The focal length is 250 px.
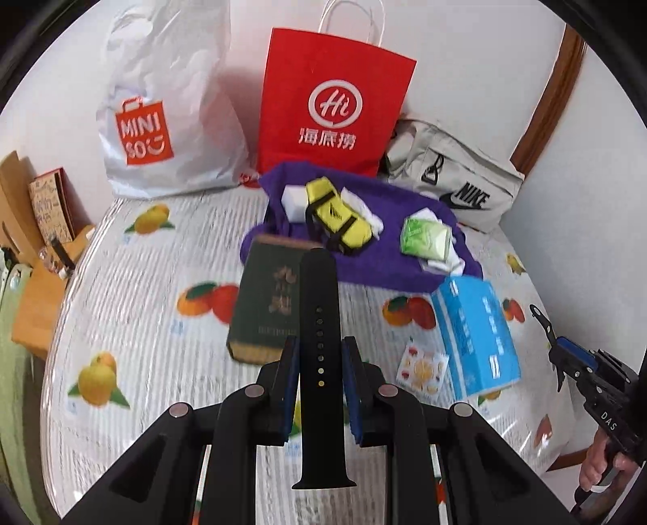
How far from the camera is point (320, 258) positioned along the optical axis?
141 millimetres

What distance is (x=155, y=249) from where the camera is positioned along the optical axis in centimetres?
28.2

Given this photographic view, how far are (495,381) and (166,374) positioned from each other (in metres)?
0.354

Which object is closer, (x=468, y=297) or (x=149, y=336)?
(x=149, y=336)

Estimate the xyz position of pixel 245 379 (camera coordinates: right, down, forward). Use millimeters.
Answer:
(-73, 97, 224)

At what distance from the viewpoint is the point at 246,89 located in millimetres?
346

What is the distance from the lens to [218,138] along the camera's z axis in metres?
0.289

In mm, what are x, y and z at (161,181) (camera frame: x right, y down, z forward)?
(-237, -150, 298)

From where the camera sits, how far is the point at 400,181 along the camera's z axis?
1.484 feet

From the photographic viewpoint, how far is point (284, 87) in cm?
28.5

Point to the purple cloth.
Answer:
(364, 259)

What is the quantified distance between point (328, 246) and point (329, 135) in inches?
8.26

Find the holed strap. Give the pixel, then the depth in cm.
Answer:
(318, 323), 12.3 cm

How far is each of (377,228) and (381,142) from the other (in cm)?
16.9

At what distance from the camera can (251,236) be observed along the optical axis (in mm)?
278

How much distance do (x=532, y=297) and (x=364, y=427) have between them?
583 millimetres

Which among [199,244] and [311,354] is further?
[199,244]

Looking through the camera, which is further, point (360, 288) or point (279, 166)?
point (279, 166)

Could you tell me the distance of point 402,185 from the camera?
452 mm
